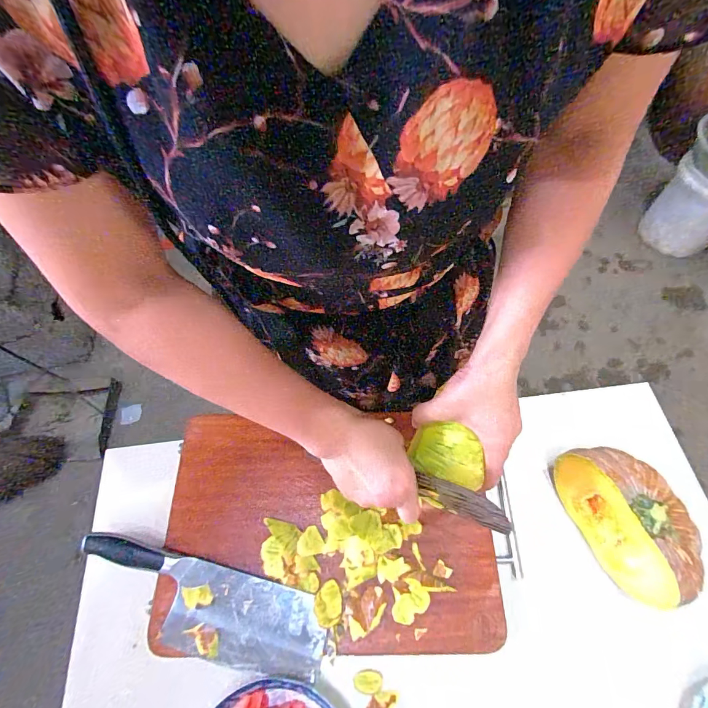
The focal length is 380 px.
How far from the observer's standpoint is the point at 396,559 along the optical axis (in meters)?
0.437

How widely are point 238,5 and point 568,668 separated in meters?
0.637

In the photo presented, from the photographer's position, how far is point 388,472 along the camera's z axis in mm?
358

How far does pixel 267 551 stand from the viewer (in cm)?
45.0

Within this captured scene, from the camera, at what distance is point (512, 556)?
460mm

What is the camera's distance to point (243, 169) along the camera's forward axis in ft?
0.533

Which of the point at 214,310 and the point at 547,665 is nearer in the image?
the point at 214,310

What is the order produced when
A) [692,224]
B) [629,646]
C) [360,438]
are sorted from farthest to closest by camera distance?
[692,224], [629,646], [360,438]

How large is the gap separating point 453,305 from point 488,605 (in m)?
0.338

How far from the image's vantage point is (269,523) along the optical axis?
46.2 cm

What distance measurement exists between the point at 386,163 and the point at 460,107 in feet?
0.121

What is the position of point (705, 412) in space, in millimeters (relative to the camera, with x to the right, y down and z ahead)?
(1174, 196, 1276)

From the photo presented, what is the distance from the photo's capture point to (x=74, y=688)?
41.4 cm

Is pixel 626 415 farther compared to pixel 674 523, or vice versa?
pixel 626 415

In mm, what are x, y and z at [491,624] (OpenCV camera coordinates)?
(151, 296, 418)

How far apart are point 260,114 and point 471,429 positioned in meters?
0.327

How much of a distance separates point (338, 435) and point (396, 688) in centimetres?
29.7

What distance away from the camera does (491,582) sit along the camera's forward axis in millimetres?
437

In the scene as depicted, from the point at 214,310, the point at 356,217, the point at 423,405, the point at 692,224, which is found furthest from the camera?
the point at 692,224

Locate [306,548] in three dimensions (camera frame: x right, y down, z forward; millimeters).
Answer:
(-56, 229, 450)

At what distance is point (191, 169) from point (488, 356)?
288 millimetres

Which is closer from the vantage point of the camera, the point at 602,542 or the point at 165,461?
the point at 602,542

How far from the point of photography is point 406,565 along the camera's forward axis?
436 mm
